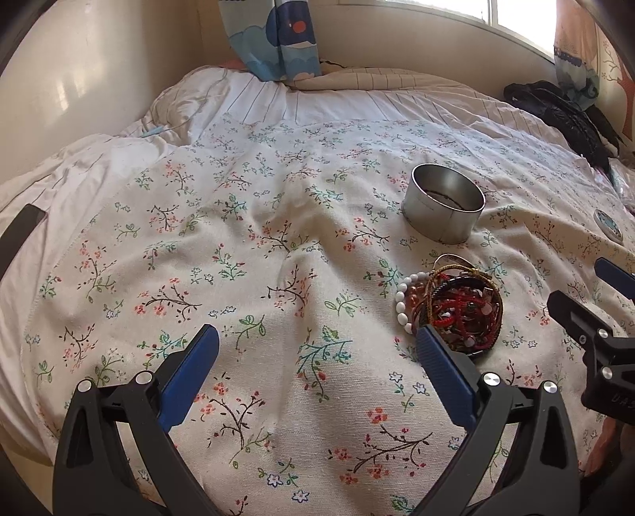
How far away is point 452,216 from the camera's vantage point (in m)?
0.227

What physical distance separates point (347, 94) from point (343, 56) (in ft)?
1.143

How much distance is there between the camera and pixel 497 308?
0.157m

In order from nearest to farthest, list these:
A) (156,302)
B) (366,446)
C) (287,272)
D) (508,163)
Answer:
(366,446)
(156,302)
(287,272)
(508,163)

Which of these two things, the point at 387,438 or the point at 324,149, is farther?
the point at 324,149

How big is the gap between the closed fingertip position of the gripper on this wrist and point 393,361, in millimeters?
69

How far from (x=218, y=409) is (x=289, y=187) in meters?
0.266

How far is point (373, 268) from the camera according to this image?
217mm

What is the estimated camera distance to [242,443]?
12.2cm

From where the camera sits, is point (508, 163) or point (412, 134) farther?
point (412, 134)

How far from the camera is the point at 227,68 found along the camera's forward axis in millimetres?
644

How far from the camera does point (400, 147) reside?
1.315 ft

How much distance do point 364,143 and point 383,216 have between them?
0.209 metres

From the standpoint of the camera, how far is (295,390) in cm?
13.7

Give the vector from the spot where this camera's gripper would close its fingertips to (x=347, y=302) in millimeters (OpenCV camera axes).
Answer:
(27, 1, 68)

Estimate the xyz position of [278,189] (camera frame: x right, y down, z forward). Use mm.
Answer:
(-53, -98, 337)

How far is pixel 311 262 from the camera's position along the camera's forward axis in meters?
0.220

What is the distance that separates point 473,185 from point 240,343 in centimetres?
31.9

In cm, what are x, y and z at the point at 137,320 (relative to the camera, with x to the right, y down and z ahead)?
(-14.9, 5.2, 16.1)

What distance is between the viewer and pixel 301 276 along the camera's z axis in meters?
0.219

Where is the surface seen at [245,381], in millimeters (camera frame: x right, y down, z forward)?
(-51, 90, 159)

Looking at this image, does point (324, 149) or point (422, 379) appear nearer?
point (422, 379)

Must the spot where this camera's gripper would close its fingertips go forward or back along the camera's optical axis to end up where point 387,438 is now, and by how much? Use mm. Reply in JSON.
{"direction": "back", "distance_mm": 23}

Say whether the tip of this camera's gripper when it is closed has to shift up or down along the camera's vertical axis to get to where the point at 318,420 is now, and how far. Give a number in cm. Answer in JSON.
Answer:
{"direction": "down", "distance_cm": 6.2}

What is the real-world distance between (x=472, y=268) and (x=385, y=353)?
0.142 meters

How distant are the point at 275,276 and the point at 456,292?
0.165 m

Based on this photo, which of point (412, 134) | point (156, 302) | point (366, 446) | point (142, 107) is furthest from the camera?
point (142, 107)
